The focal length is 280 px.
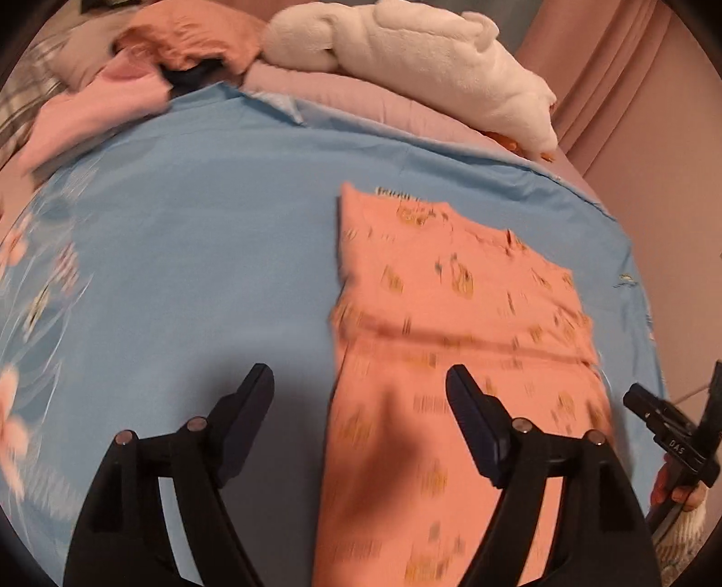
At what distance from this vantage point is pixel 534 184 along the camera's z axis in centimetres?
39.8

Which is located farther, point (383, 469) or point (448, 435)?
point (448, 435)

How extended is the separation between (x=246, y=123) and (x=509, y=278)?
400 mm

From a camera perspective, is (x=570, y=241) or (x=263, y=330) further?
(x=570, y=241)

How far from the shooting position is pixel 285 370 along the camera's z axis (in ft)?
0.563

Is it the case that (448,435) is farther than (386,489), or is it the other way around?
(448,435)

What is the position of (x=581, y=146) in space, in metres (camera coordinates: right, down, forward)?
(1.131, -0.759, 0.950)

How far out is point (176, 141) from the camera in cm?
26.0

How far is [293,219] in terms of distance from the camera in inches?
9.90

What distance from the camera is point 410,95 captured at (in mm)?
378

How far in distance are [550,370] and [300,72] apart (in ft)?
1.828

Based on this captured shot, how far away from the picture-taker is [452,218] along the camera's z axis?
324 mm

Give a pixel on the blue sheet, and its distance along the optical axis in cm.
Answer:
[203,253], 20.0 cm

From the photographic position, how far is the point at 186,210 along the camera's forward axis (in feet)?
0.715

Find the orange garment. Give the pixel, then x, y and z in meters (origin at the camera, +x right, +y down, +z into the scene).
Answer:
(458, 344), at (0.083, 0.043, 0.225)

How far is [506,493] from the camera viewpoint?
47mm

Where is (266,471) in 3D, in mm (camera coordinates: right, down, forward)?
(-55, 103, 131)

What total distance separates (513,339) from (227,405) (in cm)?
26.0

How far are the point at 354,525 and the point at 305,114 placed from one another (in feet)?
1.506
